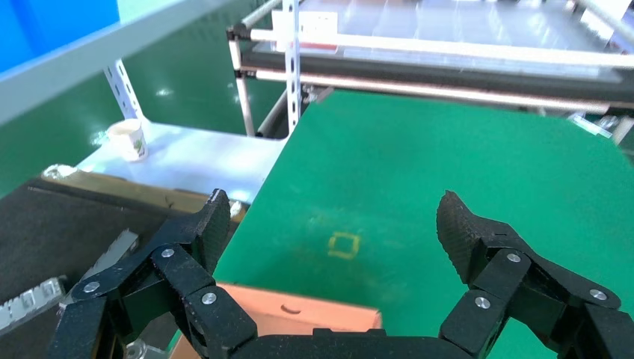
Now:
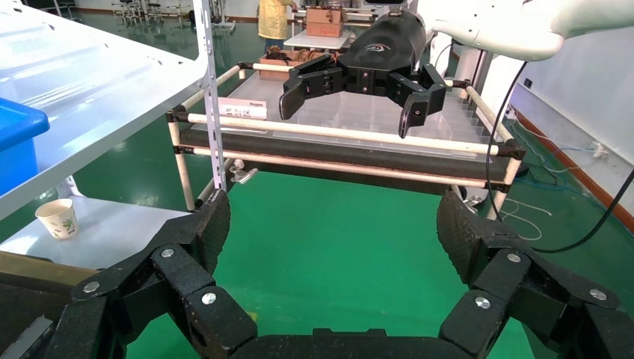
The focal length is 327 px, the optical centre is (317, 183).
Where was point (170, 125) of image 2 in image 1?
[231, 44]
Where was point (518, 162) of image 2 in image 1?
out of view
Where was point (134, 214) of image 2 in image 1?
[201, 140]
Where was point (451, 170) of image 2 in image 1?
[565, 90]
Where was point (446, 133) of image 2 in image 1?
[553, 45]
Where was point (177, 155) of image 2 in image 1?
[238, 80]
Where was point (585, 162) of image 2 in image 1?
out of view
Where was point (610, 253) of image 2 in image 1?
out of view
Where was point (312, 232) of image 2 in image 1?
[408, 153]
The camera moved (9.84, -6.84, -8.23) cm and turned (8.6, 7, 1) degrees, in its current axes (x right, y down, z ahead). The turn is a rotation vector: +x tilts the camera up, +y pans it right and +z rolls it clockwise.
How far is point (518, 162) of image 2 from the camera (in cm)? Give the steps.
In image 1: out of view, so can't triangulate
Estimated depth ~ 88.4 cm
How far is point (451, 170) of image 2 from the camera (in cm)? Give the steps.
In image 1: (565, 90)
Lens distortion: small
Corrected for the turn = (565, 90) rotated by (-8.6, -7, -1) degrees = (500, 143)
Disparity in x = 500 - 451 = 49 px
Pixels from centre = 500 - 317 = 183 px
Depth = (focal length * move right - pixels from centre * move ahead) / disparity = (327 * 9.84 - 183 * (-8.23)) / 49 = (3217.68 - (-1506.09)) / 49 = 4723.77 / 49 = 96.4 cm
